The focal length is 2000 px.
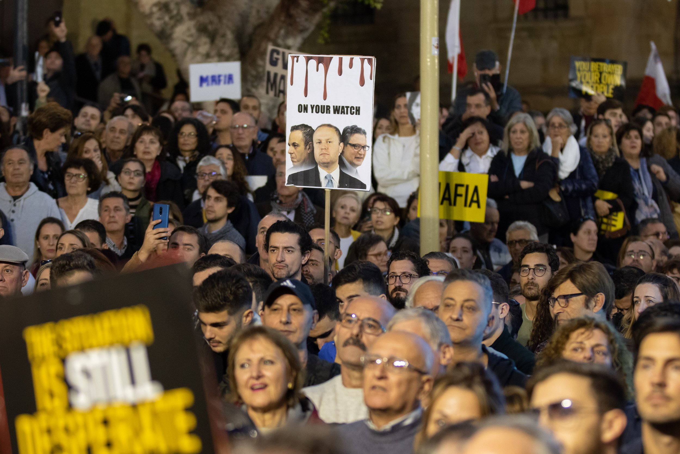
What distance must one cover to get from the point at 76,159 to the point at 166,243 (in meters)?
3.40

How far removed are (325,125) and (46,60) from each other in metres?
13.4

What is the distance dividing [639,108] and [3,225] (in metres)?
13.8

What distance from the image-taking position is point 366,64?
1381 cm

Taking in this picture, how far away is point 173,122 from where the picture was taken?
77.6ft

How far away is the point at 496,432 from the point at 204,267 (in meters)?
8.00

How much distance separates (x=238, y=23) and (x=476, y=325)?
1946 cm

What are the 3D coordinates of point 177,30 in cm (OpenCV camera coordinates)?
(-233, -281, 2862)

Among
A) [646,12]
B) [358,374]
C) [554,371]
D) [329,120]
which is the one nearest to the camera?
[554,371]

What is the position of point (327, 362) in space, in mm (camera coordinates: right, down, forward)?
(-68, 727, 10789)

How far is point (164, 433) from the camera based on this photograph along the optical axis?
6.32 metres

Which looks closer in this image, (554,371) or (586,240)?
(554,371)

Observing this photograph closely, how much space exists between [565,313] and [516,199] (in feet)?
24.5

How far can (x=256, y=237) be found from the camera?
1639cm

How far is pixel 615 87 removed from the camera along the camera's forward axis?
85.1 ft

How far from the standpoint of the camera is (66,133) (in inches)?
789

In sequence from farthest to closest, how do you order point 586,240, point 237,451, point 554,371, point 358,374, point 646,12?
1. point 646,12
2. point 586,240
3. point 358,374
4. point 554,371
5. point 237,451

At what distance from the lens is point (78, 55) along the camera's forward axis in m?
34.5

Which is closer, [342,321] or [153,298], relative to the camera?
[153,298]

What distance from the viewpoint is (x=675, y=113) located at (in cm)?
2680

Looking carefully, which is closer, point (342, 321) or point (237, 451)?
point (237, 451)

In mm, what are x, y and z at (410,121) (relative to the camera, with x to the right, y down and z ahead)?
(761, -1142, 21656)

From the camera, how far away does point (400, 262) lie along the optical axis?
14383 mm
